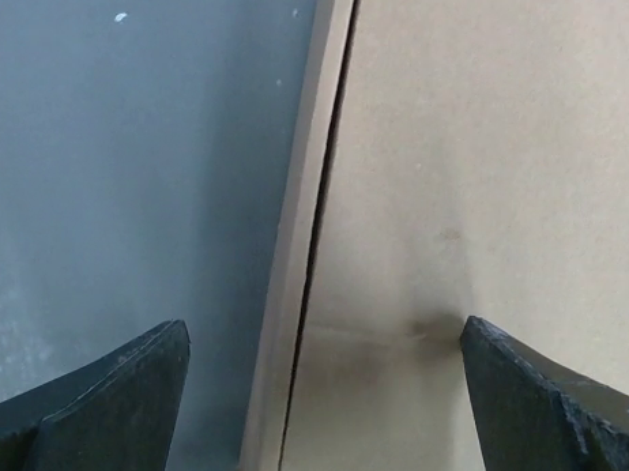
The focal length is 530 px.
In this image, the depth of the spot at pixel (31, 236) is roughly 7.1 inches.
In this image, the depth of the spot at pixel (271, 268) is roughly 7.7 inches.
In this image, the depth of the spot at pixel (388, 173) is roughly 5.7 inches.
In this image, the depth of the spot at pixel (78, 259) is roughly 7.2 inches.
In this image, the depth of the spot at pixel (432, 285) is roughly 5.7 inches.
